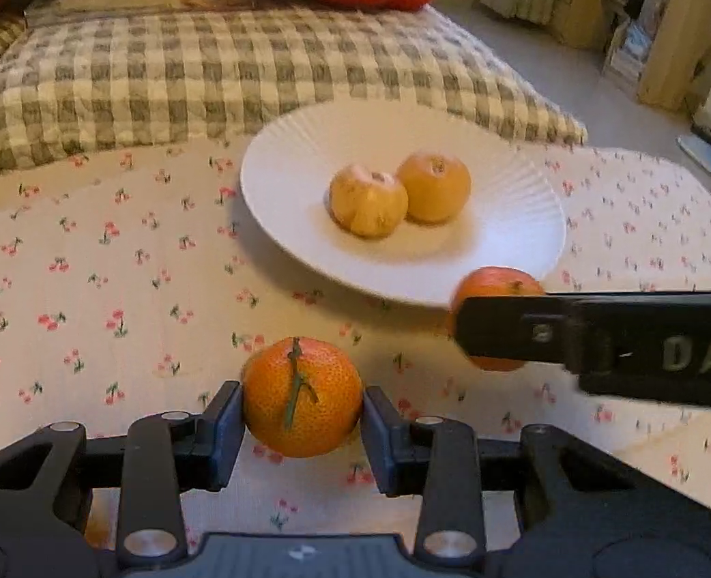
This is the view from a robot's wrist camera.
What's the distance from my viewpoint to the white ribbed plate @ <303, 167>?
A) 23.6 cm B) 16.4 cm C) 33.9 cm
C
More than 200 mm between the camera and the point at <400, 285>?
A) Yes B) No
A
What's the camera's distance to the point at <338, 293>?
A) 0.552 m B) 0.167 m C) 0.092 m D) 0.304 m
D
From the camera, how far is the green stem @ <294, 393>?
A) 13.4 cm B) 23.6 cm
A
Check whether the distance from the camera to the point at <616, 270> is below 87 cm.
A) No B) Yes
B
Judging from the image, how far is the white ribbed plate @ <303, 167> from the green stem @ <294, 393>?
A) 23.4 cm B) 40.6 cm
A
